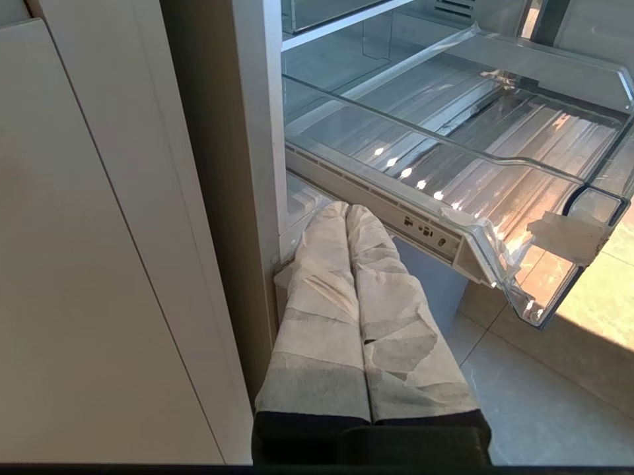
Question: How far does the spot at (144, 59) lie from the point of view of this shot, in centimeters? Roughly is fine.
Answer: Roughly 25 cm from the viewpoint.

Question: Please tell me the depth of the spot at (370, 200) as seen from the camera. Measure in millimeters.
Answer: It's 394 mm away.

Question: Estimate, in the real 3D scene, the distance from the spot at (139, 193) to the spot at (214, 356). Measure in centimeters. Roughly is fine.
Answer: Around 26 cm, point to point.

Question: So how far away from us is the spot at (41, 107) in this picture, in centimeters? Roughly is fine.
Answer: Approximately 22 cm.

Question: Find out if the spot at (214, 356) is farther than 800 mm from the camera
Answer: no

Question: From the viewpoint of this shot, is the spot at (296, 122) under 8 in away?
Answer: no

